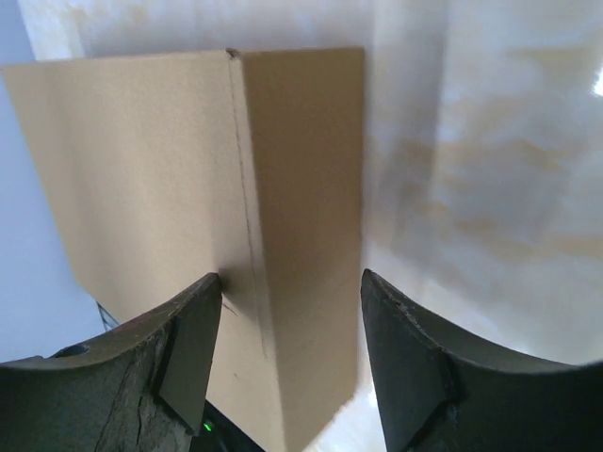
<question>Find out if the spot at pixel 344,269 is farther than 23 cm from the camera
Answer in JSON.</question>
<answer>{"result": false}</answer>
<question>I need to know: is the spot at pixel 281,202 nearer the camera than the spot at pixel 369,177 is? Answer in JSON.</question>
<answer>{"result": true}</answer>
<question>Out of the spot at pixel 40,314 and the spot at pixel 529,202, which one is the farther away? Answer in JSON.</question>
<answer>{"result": "spot at pixel 40,314"}</answer>
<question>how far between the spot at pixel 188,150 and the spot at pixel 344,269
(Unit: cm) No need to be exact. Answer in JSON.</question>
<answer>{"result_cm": 8}</answer>
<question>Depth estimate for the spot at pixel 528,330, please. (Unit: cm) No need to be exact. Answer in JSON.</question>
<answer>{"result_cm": 13}</answer>
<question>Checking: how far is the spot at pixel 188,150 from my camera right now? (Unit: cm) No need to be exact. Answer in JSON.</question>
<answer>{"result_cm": 13}</answer>
